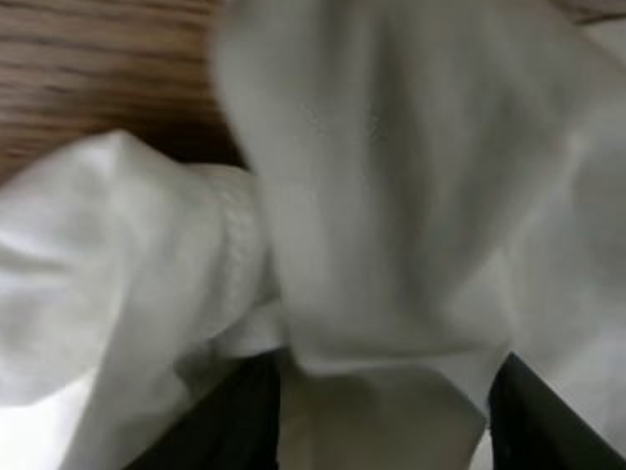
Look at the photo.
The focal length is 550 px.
What tool-frame translation puts the tip on the white cloth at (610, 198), in cm? No need to be exact.

Right 4 cm, up 3 cm, forward 1 cm.

